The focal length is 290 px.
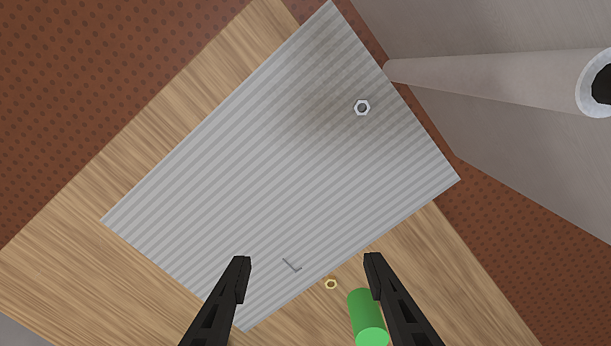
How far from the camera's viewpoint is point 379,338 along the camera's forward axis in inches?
16.87

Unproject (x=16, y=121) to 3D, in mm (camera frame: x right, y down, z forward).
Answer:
(-1234, -220, 1252)

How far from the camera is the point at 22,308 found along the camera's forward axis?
0.493 metres

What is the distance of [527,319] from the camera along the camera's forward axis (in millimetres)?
1728

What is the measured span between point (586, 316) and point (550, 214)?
0.807 metres

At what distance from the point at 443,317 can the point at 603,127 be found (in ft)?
1.317

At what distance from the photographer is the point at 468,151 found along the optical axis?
113.5cm

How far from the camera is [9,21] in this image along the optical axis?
3.682ft

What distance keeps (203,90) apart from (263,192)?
0.160 meters

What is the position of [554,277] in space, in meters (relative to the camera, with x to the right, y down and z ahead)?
(1.381, 0.577, 1.624)

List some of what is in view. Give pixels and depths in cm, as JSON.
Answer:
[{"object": "hex key", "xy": [291, 267], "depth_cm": 47.5}, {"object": "nut", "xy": [364, 110], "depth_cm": 38.7}, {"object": "cylinder", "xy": [366, 318], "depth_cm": 43.6}]

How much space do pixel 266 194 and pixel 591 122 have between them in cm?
53.2

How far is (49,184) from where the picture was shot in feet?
4.445

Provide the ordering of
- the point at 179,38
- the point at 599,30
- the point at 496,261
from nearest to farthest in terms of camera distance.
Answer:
the point at 599,30, the point at 179,38, the point at 496,261

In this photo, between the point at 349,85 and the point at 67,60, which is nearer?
the point at 349,85

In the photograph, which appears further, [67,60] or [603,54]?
[67,60]

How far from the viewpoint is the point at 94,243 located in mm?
453

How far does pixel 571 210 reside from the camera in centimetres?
74.1
